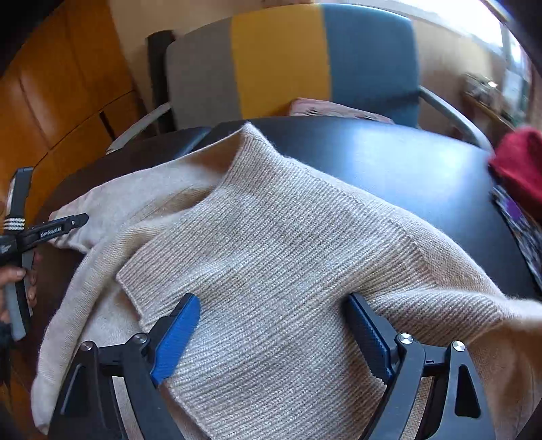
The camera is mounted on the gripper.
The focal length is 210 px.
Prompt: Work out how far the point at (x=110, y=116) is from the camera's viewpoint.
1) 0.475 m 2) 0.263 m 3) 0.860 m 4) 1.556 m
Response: 3

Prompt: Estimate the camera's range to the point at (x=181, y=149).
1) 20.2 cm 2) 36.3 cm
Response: 2

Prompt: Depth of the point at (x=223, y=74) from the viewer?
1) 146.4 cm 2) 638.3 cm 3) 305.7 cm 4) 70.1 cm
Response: 4

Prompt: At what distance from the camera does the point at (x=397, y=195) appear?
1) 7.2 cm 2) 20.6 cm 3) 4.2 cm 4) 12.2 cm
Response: 2

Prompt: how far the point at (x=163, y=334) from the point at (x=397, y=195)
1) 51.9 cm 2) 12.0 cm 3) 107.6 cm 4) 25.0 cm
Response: 4

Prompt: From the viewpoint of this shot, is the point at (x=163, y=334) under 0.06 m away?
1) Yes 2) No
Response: 2

